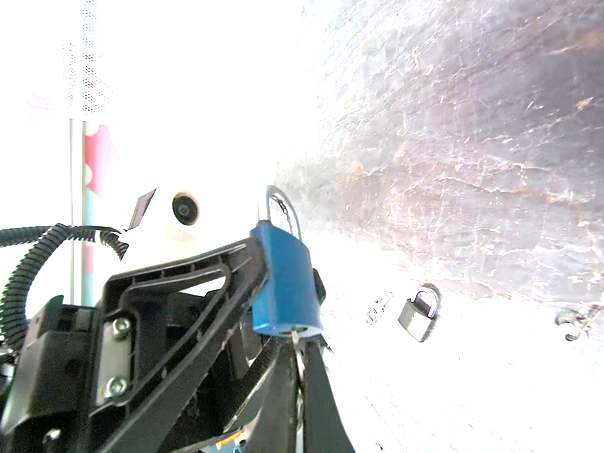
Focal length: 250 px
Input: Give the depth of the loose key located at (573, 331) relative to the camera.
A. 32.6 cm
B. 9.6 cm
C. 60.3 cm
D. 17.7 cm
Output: D
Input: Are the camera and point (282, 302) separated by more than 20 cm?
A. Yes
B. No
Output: B
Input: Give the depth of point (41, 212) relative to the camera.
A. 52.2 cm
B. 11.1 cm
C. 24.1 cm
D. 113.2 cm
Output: A
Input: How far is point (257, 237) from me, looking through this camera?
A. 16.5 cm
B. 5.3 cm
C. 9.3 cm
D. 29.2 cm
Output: C
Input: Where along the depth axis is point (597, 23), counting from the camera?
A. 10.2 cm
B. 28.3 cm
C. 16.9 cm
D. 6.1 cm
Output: C
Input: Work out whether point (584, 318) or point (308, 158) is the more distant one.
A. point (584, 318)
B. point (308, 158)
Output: B
